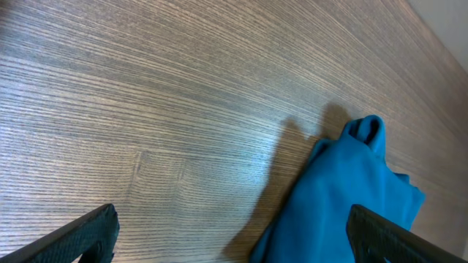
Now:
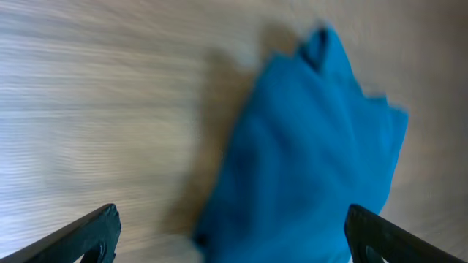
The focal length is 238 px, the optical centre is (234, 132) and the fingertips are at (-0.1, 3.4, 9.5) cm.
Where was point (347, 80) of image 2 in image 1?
[383, 159]
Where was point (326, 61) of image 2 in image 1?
[375, 142]
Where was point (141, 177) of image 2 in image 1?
[222, 210]
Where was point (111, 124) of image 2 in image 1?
[215, 166]
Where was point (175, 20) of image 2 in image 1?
[271, 90]
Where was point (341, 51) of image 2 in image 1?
[386, 139]
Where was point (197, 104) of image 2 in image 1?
[273, 157]
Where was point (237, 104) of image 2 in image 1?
[298, 161]
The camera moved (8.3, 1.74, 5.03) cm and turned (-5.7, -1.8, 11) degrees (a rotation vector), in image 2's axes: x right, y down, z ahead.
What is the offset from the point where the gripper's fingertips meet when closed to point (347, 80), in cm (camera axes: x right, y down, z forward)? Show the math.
Same point in image 1: (383, 159)
Lens distortion: small
With the camera's turn undone = (383, 159) rotated by (5.7, 1.8, -11) degrees = (394, 105)
Disparity in x = 394 − 347 = 47 px
Pixels from centre = 394 − 234 = 160 px
Depth = (focal length × move right − pixels from centre × move ahead) ÷ disparity = (238 × 8.3 − 160 × 5.03) ÷ 47 = (1975.4 − 804.8) ÷ 47 = 1170.6 ÷ 47 = 24.9 cm
Right of the camera = (x − centre x) × depth ÷ focal length = (347 − 234) × 24.9 ÷ 238 = 11.8 cm
Down from the camera = (y − centre y) × depth ÷ focal length = (80 − 132) × 24.9 ÷ 238 = -5.4 cm
From the fingertips = (right, down, depth) − fingertips = (11.8, -5.4, 24.9) − (-0.1, 3.4, 9.5) = (11.9, -8.8, 15.4) cm
Between the fingers? no
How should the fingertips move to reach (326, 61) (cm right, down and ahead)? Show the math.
Same point in image 1: (375, 142)
Lens distortion: small
With the camera's turn undone = (375, 142) rotated by (5.7, 1.8, -11) degrees = (383, 90)
Disparity in x = 383 − 326 = 57 px
Pixels from centre = 383 − 234 = 149 px
Depth = (focal length × move right − pixels from centre × move ahead) ÷ disparity = (238 × 8.3 − 149 × 5.03) ÷ 57 = (1975.4 − 749.47) ÷ 57 = 1225.93 ÷ 57 = 21.5 cm
Right of the camera = (x − centre x) × depth ÷ focal length = (326 − 234) × 21.5 ÷ 238 = 8.3 cm
Down from the camera = (y − centre y) × depth ÷ focal length = (61 − 132) × 21.5 ÷ 238 = -6.4 cm
From the fingertips = (right, down, depth) − fingertips = (8.3, -6.4, 21.5) − (-0.1, 3.4, 9.5) = (8.4, -9.8, 12.0) cm
Between the fingers? no
